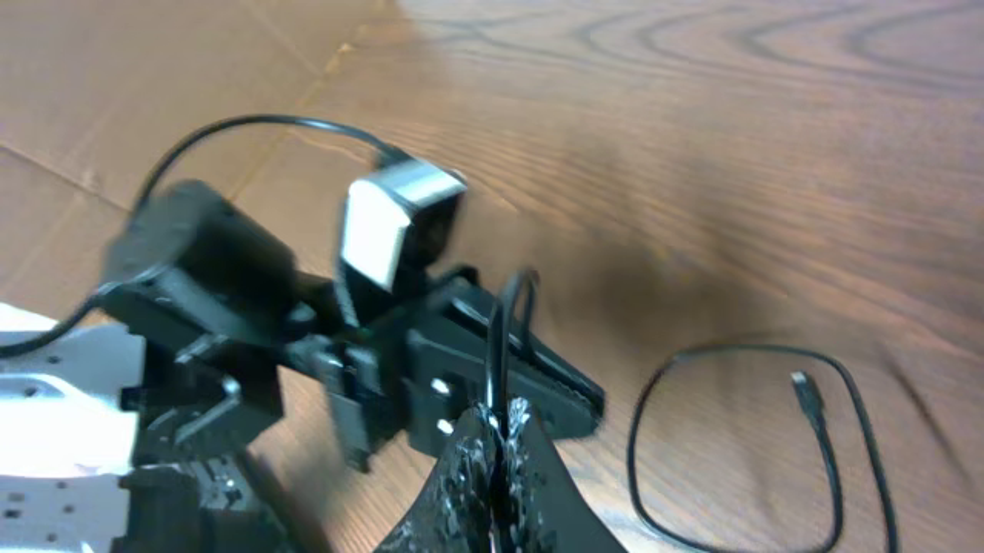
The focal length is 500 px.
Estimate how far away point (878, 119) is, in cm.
38.3
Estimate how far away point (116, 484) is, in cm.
35.2
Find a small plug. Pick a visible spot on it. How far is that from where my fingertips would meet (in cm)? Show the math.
Where the fingertips would meet: at (486, 457), depth ~ 9.5 cm
Small plug: at (804, 384), depth ~ 32.8 cm
Forward = object depth - fingertip depth = 32.8 - 9.5 = 23.3 cm
Right of the fingertips ~ 21.1 cm
Down from the fingertips ~ 3.9 cm
Distance = sqrt(forward**2 + right**2 + down**2) = sqrt(23.3**2 + 21.1**2 + 3.9**2) = 31.7 cm
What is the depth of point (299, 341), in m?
0.251
